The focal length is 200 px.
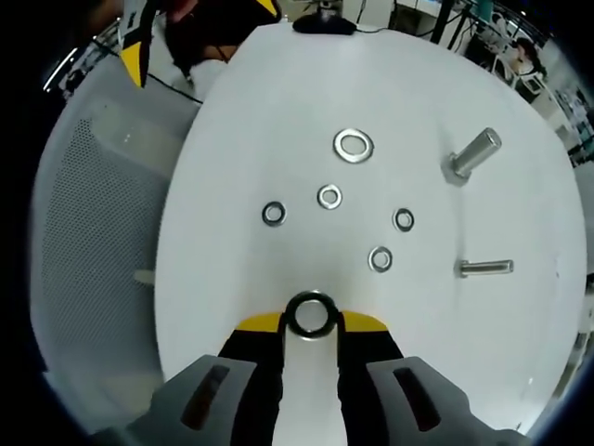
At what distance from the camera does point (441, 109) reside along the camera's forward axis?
0.532ft

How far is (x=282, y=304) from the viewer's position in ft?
0.438

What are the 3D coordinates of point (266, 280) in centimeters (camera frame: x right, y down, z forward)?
(-2.7, 3.8, 13.8)

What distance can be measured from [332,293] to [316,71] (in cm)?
23.9

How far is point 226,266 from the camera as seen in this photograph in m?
0.142

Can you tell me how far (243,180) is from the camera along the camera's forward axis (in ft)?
0.511

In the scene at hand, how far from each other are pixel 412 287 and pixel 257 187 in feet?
0.475

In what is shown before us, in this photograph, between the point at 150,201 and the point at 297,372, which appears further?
the point at 150,201

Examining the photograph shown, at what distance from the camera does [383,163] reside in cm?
15.0

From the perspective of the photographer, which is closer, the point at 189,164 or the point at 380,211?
the point at 380,211

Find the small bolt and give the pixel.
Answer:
[484, 268]

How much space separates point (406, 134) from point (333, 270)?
5.68 inches

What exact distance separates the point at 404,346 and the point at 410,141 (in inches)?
7.00

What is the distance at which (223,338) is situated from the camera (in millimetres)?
130

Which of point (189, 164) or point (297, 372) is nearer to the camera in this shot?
point (297, 372)

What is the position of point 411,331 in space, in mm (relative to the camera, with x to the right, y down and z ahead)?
(83, 81, 121)

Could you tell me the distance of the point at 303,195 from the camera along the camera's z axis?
5.87 inches

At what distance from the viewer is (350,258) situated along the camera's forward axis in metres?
0.137
